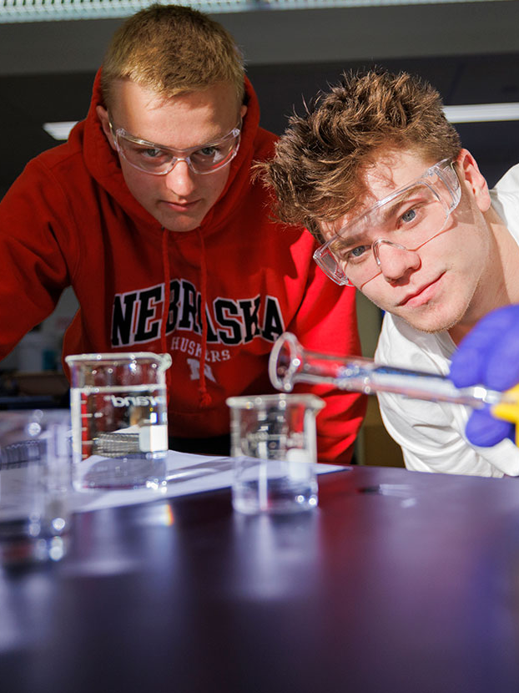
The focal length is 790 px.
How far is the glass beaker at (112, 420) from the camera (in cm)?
99.8
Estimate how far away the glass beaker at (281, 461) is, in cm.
84.7
